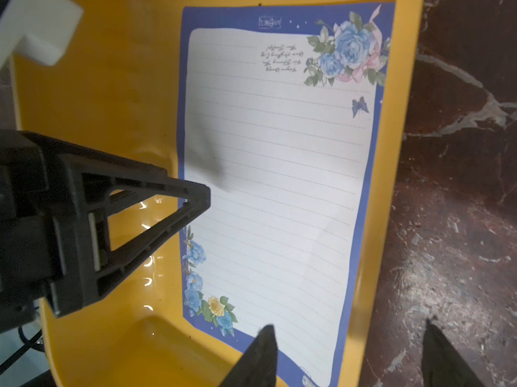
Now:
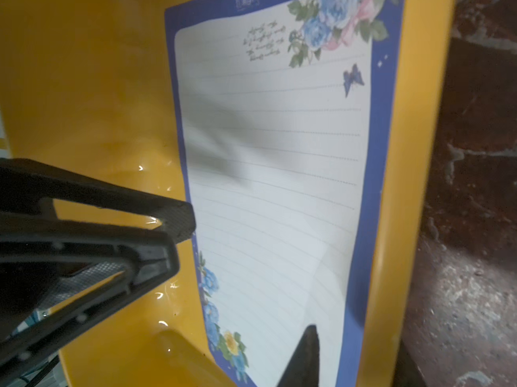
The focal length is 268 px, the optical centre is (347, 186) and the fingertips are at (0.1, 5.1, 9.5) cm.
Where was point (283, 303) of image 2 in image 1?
[282, 264]
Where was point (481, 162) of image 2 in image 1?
[418, 142]
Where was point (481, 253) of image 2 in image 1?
[419, 209]
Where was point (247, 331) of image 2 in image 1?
[236, 293]
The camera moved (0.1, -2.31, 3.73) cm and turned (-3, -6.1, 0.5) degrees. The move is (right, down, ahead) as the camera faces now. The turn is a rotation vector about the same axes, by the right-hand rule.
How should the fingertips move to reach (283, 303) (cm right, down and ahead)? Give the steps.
In image 1: (282, 264)
Lens distortion: small
Corrected for the turn = (282, 264) rotated by (3, 6.1, -0.5) degrees = (313, 248)
Disparity in y = 248 - 303 = -55 px
Pixels from centre = 248 - 186 = 62 px
Depth = (focal length * move down - pixels from centre * move ahead) / disparity = (268 * (-2.31) - 62 * 3.73) / (-55) = (-619.08 - 231.26) / (-55) = -850.34 / (-55) = 15.5 cm
Right of the camera: about -3.7 cm
Down from the camera: about 6.3 cm
From the fingertips = (right, down, depth) - fingertips = (-3.7, 6.3, 15.5) - (0.1, 5.1, 9.5) = (-3.8, 1.2, 6.0) cm
Would closing now pinch that exact spot? no
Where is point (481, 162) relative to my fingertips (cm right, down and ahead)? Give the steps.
In image 1: (418, 142)
Lens distortion: small
Corrected for the turn = (418, 142) rotated by (3, 6.1, -0.5) degrees = (450, 125)
Disparity in y = 125 - 162 = -37 px
Pixels from centre = 125 - 186 = -61 px
Depth = (focal length * move down - pixels from centre * move ahead) / disparity = (268 * (-2.31) - (-61) * 3.73) / (-37) = (-619.08 - (-227.53)) / (-37) = -391.55 / (-37) = 10.6 cm
Right of the camera = (x - centre x) * depth / focal length = (481 - 347) * 10.6 / 268 = 5.3 cm
Down from the camera = (y - centre y) * depth / focal length = (162 - 186) * 10.6 / 268 = -0.9 cm
From the fingertips = (right, down, depth) - fingertips = (5.3, -0.9, 10.6) - (0.1, 5.1, 9.5) = (5.2, -6.0, 1.1) cm
Would closing now pinch that exact spot? no
